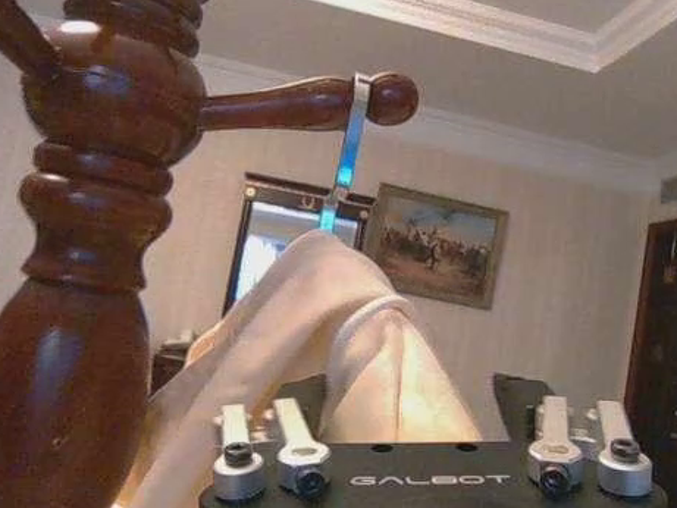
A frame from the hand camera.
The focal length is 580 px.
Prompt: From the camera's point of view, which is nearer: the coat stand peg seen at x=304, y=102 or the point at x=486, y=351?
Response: the coat stand peg seen at x=304, y=102

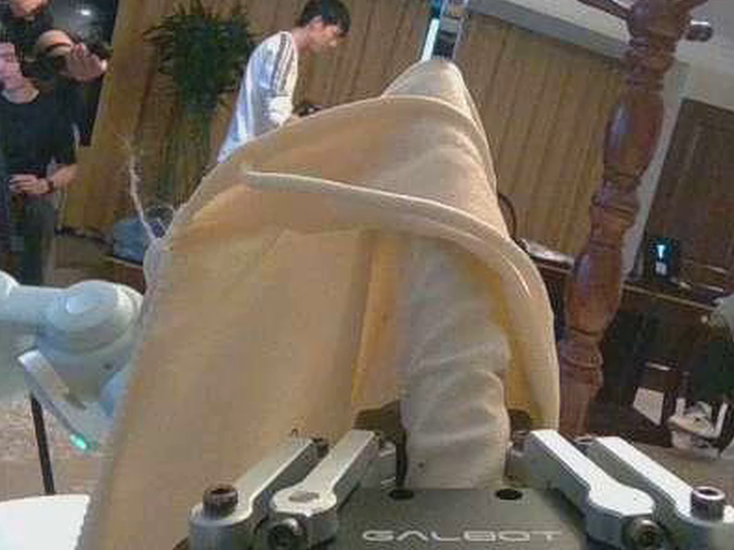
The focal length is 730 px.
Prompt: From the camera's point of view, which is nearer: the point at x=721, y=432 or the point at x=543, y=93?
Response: the point at x=721, y=432

